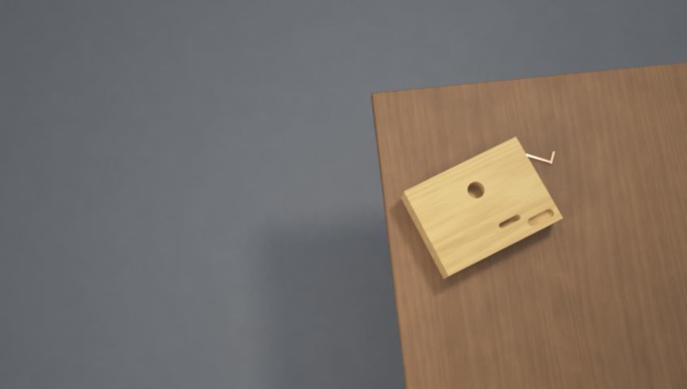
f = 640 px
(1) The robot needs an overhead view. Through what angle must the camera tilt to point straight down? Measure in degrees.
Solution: 12°.
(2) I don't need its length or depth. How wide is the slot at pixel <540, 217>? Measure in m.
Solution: 0.014 meters.
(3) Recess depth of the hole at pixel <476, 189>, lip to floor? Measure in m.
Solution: 0.030 meters.
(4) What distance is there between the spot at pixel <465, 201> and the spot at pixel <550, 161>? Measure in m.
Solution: 0.182 meters.
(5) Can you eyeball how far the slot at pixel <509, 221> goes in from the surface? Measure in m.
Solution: 0.018 meters.
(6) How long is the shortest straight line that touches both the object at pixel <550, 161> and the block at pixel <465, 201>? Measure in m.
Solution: 0.007 meters.
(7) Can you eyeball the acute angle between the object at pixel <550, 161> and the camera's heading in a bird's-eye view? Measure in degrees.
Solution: 72°.
